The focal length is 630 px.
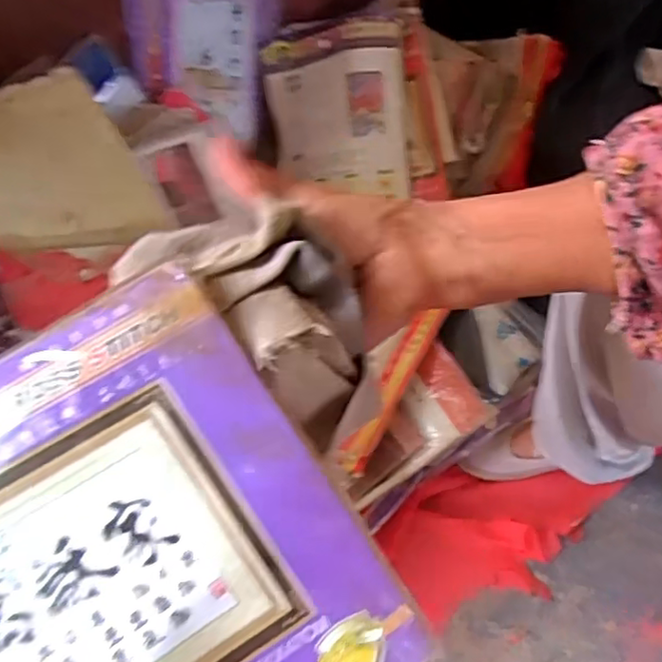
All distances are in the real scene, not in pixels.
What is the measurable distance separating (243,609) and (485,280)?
0.192 metres

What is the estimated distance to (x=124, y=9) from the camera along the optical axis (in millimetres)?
816

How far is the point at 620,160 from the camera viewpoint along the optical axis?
0.300 m

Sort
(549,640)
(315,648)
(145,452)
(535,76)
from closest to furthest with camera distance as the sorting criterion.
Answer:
(315,648), (145,452), (549,640), (535,76)

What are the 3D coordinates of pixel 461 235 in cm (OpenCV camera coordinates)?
(6.9, -4.7, 32.0)

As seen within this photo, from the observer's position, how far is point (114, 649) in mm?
243

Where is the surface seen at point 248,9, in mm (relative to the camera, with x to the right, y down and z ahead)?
(-90, -402, 897)

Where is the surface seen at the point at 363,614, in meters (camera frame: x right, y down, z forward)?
(0.015, 0.119, 0.251)

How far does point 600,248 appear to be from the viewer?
303 mm

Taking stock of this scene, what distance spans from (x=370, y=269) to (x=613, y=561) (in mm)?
553

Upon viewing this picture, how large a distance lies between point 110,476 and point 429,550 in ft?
1.722

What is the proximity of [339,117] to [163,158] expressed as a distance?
245 millimetres

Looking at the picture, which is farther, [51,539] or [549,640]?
[549,640]

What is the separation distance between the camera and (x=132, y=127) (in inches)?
32.24

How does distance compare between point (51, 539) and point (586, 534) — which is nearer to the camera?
point (51, 539)

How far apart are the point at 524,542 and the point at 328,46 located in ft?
2.260

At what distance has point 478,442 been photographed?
0.723 m

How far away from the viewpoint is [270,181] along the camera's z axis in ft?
1.046

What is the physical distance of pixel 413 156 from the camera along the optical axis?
86.5cm

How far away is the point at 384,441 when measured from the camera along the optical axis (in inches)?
27.16

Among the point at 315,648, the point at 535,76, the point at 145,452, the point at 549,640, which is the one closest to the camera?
the point at 315,648

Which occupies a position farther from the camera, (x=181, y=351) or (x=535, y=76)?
(x=535, y=76)

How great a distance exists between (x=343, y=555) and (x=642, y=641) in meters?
0.571
